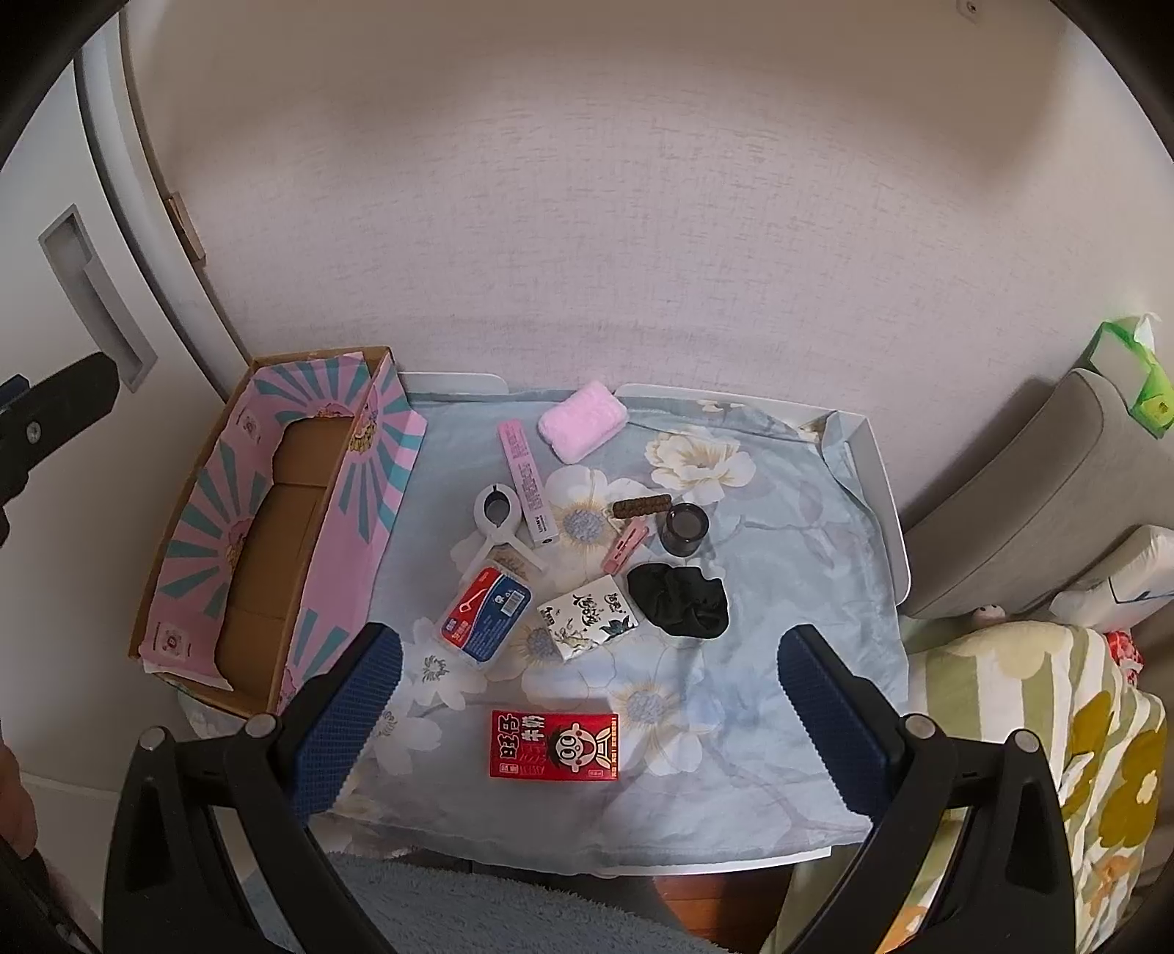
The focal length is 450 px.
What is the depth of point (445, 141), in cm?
21.3
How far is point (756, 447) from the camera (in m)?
0.412
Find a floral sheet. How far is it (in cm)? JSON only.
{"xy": [723, 776], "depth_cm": 26.8}
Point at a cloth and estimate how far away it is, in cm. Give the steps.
Location: (679, 601)
Opposite edges: (630, 595), (727, 605)
Apparent size = √((727 - 630)² + (605 - 595)²) = 98 px
True size ≈ 7.0 cm
Depth = focal length × true size / apparent size = 450 × 7.0 / 98 = 32.1 cm
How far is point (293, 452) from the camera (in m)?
0.386
